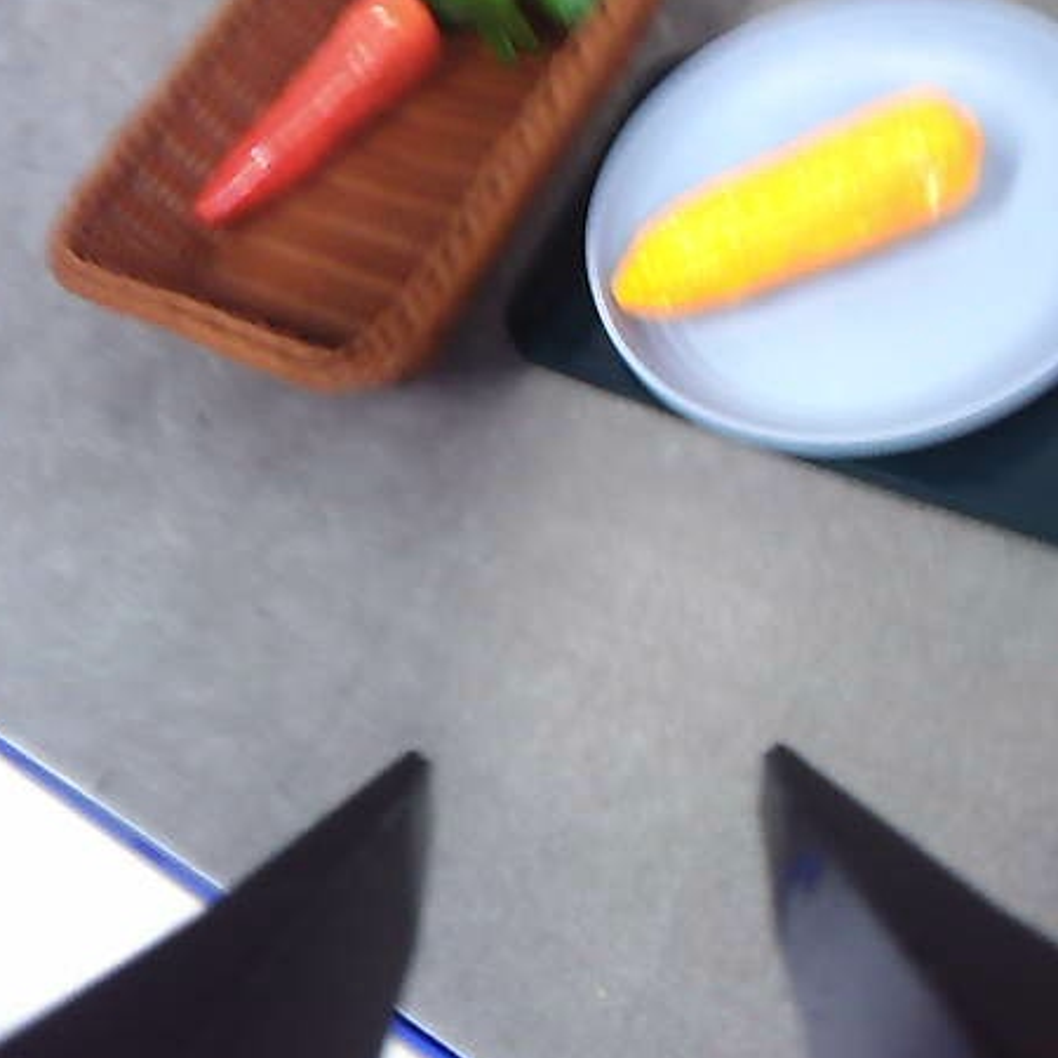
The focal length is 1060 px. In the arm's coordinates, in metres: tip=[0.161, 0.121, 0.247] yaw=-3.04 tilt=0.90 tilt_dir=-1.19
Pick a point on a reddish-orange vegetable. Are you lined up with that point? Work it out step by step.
Reddish-orange vegetable: pixel (318, 104)
Going straight down, the gripper lands at: (829, 970)
Offset right in the picture ≈ -0.178 m
Offset up in the picture ≈ 0.345 m
Picture right, in the arm's axes = (cos(yaw), sin(yaw)) = (cos(-3.04), sin(-3.04)) = (-0.995, -0.101)
Picture up, in the arm's axes = (-sin(yaw), cos(yaw)) = (0.101, -0.995)
Move = offset right * picture right + offset up * picture up = -0.178 * (-0.995, -0.101) + 0.345 * (0.101, -0.995) = (0.212, -0.325) m
Goal = tip + move = (0.161, 0.121) + (0.212, -0.325) = (0.373, -0.204) m
Distance to move = sqrt(0.212^2 + (-0.325)^2) = 0.388 m
Lined up (within 0.02 m)? 0.388 >= 0.02, so no
